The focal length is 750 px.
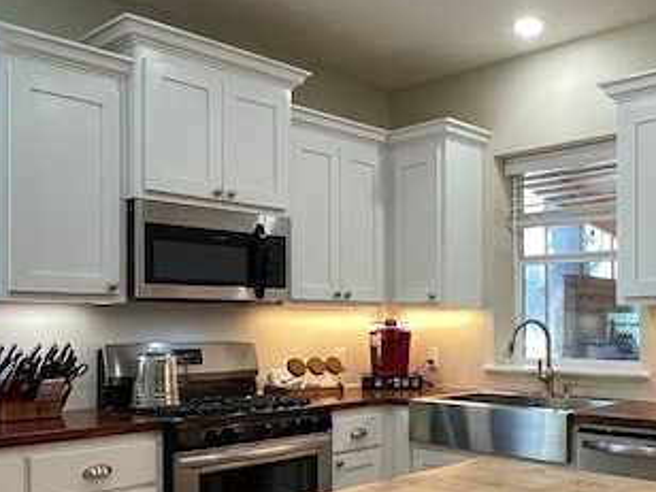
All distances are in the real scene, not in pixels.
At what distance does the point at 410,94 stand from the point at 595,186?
4.59ft

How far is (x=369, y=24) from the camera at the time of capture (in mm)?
3842

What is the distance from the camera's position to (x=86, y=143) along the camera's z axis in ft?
10.4

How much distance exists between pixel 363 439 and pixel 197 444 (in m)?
0.95

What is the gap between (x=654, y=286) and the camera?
10.1 ft

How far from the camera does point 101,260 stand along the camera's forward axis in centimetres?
317

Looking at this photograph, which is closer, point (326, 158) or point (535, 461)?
point (535, 461)

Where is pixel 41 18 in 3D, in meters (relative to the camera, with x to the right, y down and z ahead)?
(-1.17, -0.93, 3.47)

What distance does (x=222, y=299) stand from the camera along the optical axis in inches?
137

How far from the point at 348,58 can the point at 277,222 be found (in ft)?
3.85

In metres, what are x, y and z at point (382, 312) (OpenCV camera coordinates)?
(0.34, 0.40, 4.56)

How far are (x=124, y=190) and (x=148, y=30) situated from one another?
0.64 metres

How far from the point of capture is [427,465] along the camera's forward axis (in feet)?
11.8

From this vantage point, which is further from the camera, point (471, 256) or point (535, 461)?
point (471, 256)

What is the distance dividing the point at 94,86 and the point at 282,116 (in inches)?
34.0

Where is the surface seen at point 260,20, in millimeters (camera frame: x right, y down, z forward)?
(-303, -1076, 3864)

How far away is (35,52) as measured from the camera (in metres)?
3.06

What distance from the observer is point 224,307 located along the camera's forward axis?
12.7 ft

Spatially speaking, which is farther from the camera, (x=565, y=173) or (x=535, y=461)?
(x=565, y=173)

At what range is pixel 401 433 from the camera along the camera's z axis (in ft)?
12.1

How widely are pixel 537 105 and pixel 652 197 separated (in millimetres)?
1083
